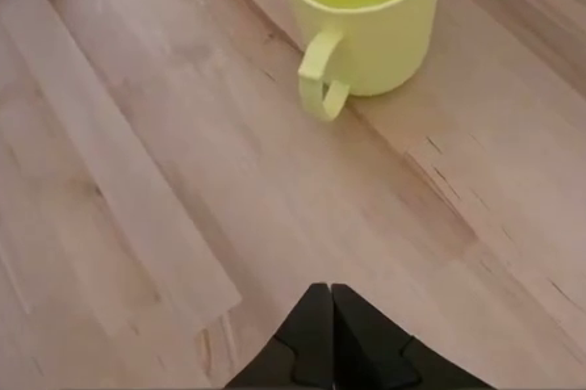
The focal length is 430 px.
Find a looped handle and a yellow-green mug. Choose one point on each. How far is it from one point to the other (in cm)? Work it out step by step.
Looped handle: at (322, 104), depth ≈ 24.4 cm
Yellow-green mug: at (367, 25), depth ≈ 22.2 cm
Gap in the image plane ≈ 4.2 cm
Depth gap = 24.4 − 22.2 = 2.2 cm
Straight-line distance = √(gap in the image plane² + depth gap²) = √(4.2² + 2.2²) = 4.7 cm
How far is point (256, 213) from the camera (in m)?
0.29
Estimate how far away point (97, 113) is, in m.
0.34
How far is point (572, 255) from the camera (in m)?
0.25
